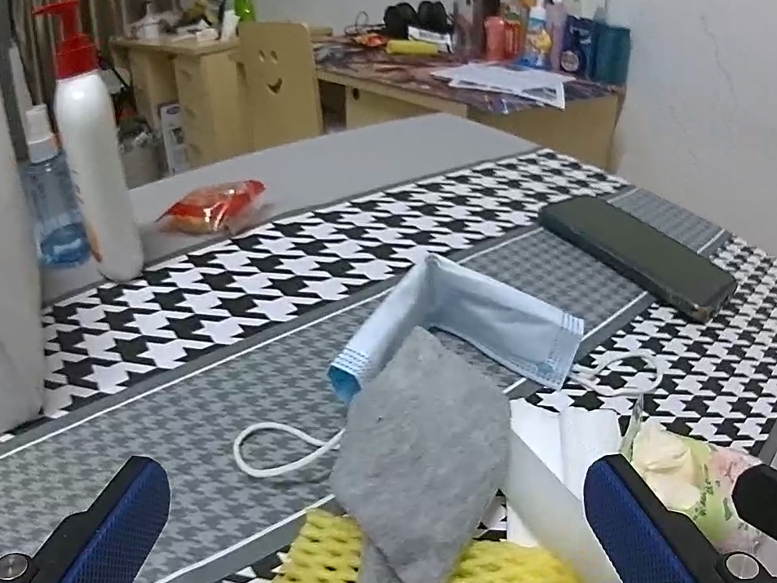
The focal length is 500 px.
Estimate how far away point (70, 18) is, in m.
0.232
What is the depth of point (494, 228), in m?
0.384
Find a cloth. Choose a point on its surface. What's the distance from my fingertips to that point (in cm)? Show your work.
Where the fingertips would meet: pixel (374, 443), depth ≈ 13.1 cm
Cloth: pixel (418, 471), depth ≈ 16.6 cm
Forward = object depth - fingertip depth = 16.6 - 13.1 = 3.5 cm
Right of the fingertips ≈ 1.5 cm
Down from the fingertips ≈ 2.0 cm
Straight-line distance = √(forward² + right² + down²) = √(3.5² + 1.5² + 2.0²) = 4.3 cm
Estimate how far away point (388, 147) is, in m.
0.529
